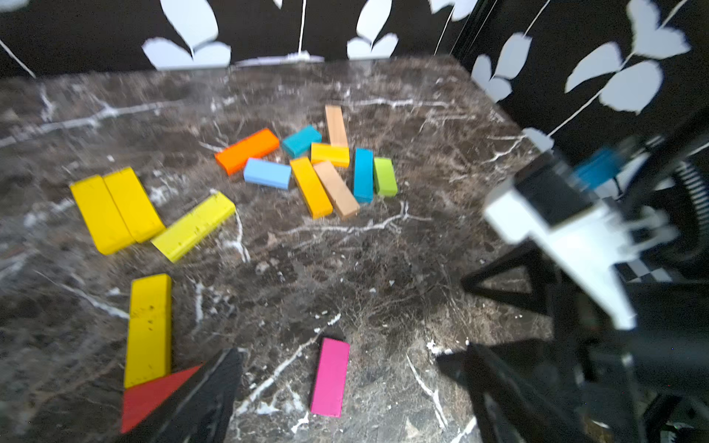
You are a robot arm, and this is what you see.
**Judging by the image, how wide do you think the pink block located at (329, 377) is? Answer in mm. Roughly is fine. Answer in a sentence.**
The width of the pink block located at (329, 377) is 29 millimetres.

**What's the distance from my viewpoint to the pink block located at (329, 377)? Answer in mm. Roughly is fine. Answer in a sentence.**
The camera sees the pink block located at (329, 377) at a depth of 244 millimetres.

